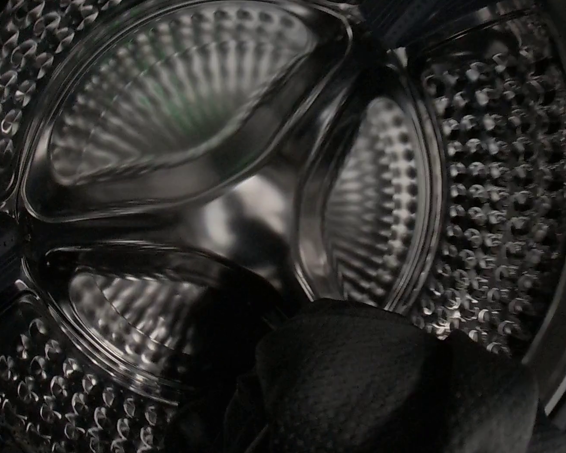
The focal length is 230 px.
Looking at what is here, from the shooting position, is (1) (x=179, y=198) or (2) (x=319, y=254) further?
(2) (x=319, y=254)

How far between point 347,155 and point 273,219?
0.105 metres

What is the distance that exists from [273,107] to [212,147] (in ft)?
0.209

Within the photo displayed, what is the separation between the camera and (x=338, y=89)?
21.3 centimetres

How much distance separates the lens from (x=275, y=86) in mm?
198

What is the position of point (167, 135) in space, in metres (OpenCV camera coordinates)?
(-0.097, -0.077, 0.180)

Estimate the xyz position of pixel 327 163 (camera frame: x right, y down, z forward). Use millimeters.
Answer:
(41, -61, 215)

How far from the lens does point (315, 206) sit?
0.214 metres

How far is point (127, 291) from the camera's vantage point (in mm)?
200

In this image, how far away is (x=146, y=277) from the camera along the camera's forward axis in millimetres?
202

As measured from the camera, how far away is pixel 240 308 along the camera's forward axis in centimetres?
22.3

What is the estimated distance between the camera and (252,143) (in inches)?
7.58

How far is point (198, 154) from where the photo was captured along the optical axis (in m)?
0.186

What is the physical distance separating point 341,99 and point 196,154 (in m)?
0.148

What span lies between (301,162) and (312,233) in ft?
0.221

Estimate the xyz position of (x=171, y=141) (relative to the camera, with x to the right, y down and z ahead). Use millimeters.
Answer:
(-95, -73, 183)

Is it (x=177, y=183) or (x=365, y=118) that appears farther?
(x=365, y=118)

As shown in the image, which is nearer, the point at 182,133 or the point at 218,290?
the point at 182,133

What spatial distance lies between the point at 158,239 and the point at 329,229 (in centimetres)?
16.2

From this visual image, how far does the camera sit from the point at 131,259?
0.646 feet

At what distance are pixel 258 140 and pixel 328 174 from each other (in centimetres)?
7.3
